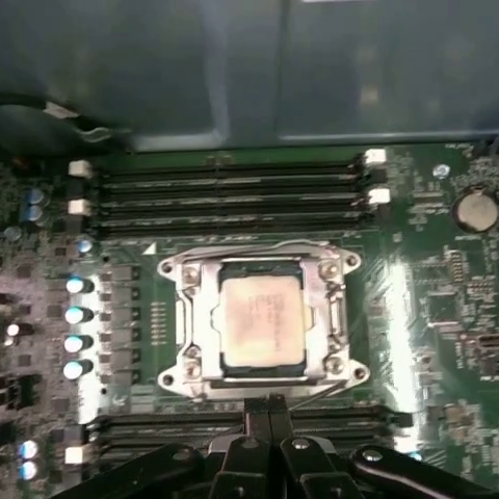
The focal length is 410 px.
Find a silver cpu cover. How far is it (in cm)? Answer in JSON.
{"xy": [198, 317], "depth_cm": 20.2}
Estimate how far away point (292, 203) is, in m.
0.213
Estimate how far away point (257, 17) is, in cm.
12.8
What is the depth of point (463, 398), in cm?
20.1
